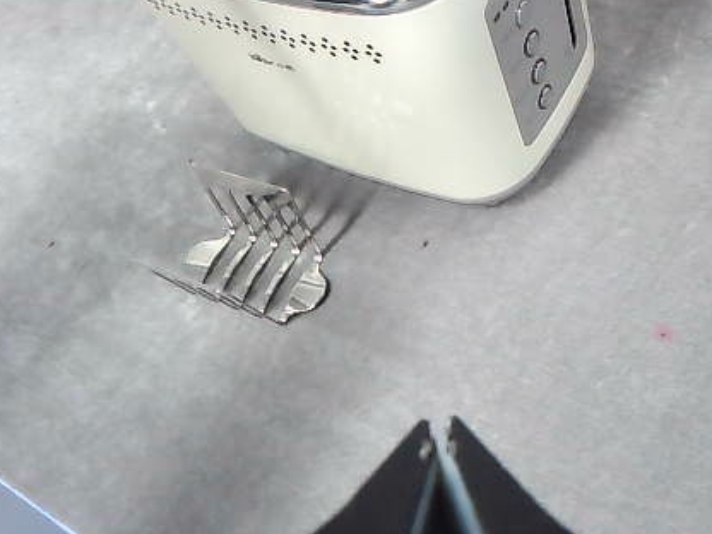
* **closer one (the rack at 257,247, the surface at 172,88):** the rack at 257,247
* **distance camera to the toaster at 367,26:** 14.1 inches
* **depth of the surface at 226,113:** 24.3 inches
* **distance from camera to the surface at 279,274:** 20.3 inches
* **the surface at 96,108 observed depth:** 26.6 inches
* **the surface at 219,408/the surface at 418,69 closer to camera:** the surface at 418,69
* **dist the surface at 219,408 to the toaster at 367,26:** 9.9 inches
